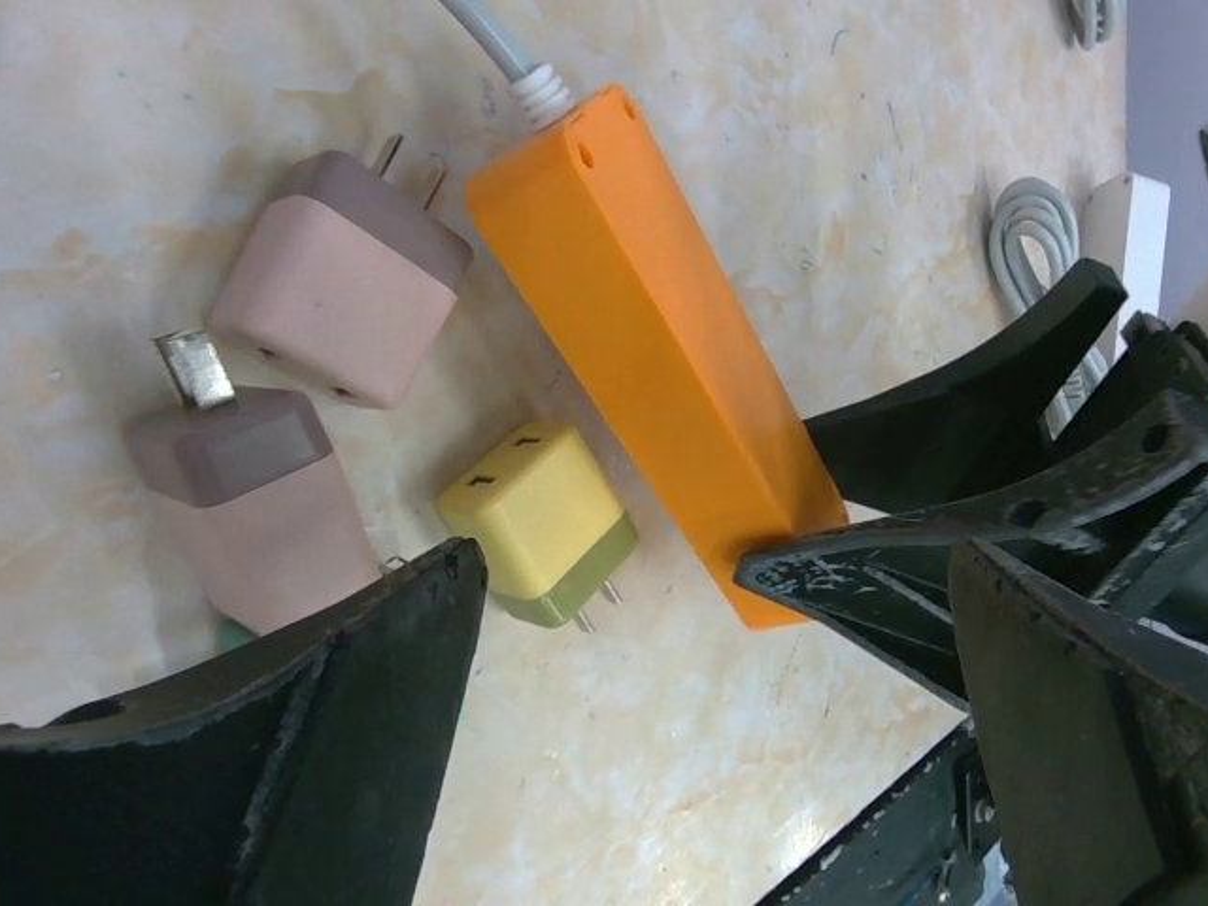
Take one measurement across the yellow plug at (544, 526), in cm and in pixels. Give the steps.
Physical span ≈ 5.0 cm
Opposite edges: (492, 449), (591, 597)
Span in the image = √((591 - 492)² + (597 - 449)²) = 178 px
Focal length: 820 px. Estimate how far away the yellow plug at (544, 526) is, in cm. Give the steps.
Depth = focal length × physical span / span in the image = 820 × 5.0 / 178 = 23.0 cm
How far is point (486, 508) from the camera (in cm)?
20.8
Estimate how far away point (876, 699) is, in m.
0.41
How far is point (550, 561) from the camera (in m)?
0.22
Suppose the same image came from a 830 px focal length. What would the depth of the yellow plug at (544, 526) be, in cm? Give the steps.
Depth = focal length × physical span / span in the image = 830 × 5.0 / 178 = 23.3 cm
